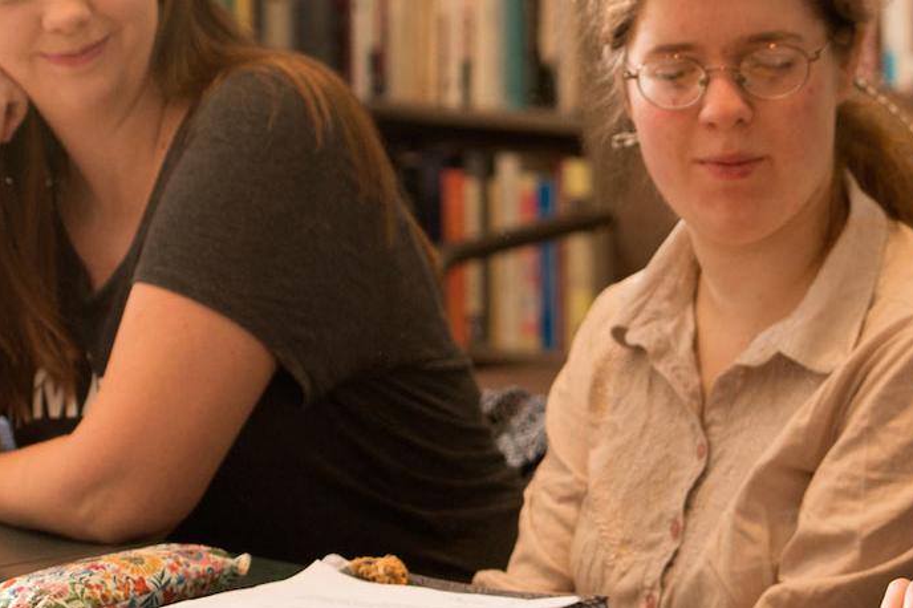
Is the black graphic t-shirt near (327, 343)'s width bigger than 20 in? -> no
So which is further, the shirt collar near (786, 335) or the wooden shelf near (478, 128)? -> wooden shelf
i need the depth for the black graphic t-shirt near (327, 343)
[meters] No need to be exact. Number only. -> 2.30
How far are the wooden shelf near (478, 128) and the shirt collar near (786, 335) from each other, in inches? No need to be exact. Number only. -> 87
